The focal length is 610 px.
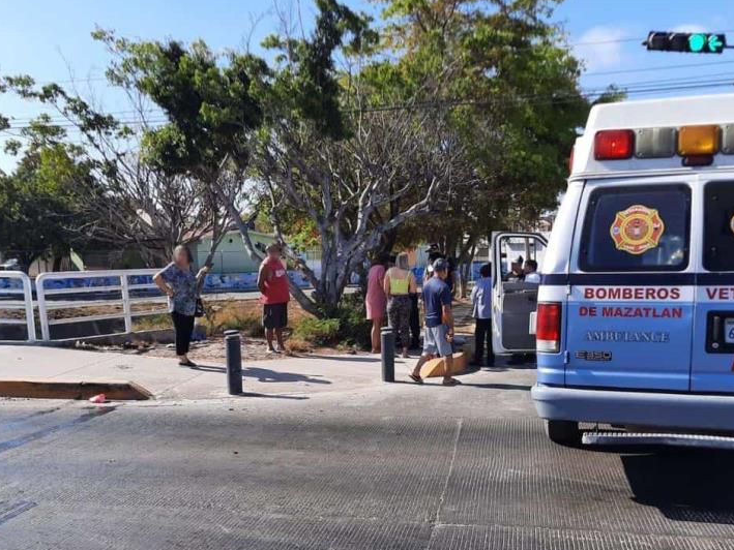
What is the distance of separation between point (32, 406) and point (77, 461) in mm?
2464

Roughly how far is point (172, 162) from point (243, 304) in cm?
903

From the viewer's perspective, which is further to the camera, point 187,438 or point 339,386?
point 339,386

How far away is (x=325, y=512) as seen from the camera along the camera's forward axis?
4.14 meters

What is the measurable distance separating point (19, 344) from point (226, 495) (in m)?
7.38

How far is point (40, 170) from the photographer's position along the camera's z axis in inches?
758

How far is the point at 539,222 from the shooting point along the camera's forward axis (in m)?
24.1

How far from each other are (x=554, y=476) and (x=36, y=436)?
4883 millimetres

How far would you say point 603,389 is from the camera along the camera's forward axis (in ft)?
13.3

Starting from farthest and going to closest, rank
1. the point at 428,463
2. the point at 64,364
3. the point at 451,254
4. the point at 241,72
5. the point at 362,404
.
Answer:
the point at 451,254 > the point at 241,72 > the point at 64,364 > the point at 362,404 > the point at 428,463

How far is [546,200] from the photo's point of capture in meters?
17.9

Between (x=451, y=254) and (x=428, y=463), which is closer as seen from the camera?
(x=428, y=463)

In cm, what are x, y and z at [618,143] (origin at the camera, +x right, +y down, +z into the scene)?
(177, -93, 415)

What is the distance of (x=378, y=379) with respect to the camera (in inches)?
324

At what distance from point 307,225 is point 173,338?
822 cm

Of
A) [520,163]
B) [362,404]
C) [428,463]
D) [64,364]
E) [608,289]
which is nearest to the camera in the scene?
[608,289]

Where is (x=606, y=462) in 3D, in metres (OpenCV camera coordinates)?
(1.94, 1.53, 4.80)

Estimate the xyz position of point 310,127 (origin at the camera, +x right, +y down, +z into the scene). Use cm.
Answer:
(-106, -279, 1153)

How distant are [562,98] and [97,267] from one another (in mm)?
29304

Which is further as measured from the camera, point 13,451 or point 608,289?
point 13,451

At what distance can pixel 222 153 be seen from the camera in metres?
11.7

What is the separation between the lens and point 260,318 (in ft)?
41.2

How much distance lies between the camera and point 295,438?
5787mm
